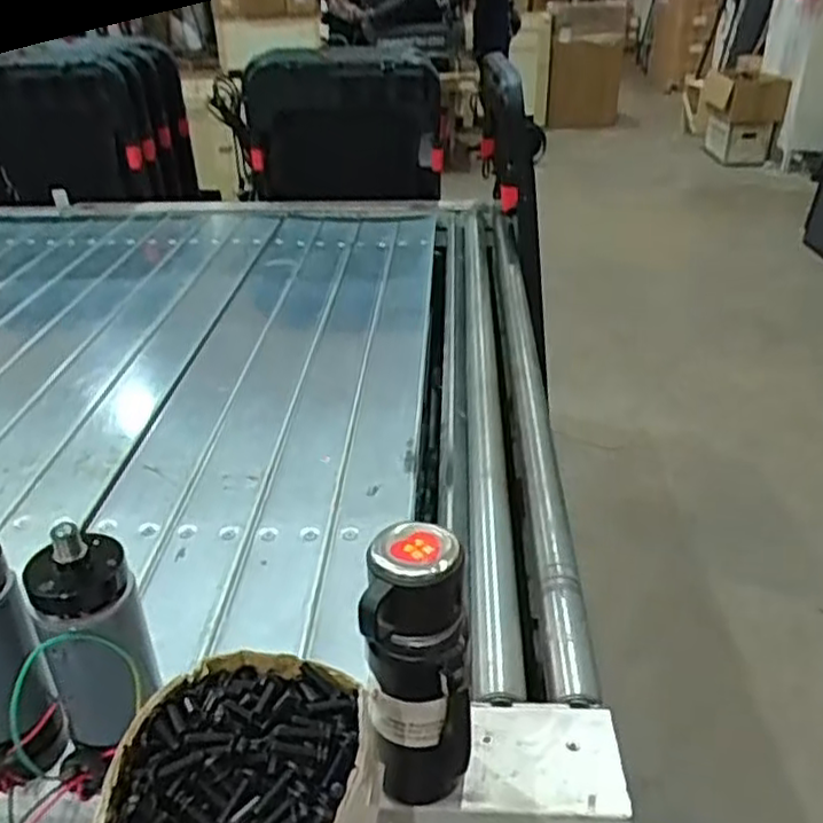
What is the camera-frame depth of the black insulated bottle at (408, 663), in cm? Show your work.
Edges: (408, 521), (419, 806)
Real size across the view ≈ 21.1 cm
Apparent size = √((419 − 408)² + (806 − 521)²) = 285 px
Focal length ≈ 770 px
Distance from the camera = focal length × real size ÷ apparent size = 770 × 21.1 ÷ 285 = 57.0 cm
